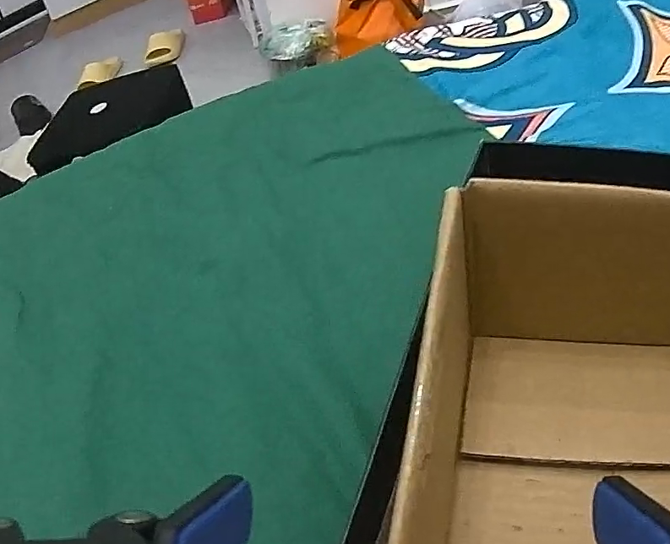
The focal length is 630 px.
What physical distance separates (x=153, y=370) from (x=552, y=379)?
9.08 inches

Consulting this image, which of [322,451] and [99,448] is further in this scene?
[99,448]

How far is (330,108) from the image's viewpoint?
523 millimetres

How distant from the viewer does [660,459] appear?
9.18 inches

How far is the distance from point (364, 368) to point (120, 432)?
0.15 m

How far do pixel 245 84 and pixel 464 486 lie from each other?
4.773 ft

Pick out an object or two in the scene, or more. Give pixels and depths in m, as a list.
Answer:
- cardboard box [607, 415]: 0.255 m

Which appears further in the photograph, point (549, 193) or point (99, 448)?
point (99, 448)

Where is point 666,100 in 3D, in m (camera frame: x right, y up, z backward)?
(0.258, 0.144, -0.441)

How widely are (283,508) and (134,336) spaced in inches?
6.55

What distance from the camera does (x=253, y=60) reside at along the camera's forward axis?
5.398 feet

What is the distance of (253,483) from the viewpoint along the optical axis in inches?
11.70

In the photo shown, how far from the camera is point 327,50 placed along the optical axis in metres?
1.37

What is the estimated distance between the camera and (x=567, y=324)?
0.28 m

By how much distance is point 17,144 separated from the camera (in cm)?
166.3

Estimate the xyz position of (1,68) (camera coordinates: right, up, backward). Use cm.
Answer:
(-147.3, 90.7, -237.2)

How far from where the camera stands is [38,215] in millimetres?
526

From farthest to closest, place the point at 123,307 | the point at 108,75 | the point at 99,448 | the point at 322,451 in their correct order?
the point at 108,75, the point at 123,307, the point at 99,448, the point at 322,451
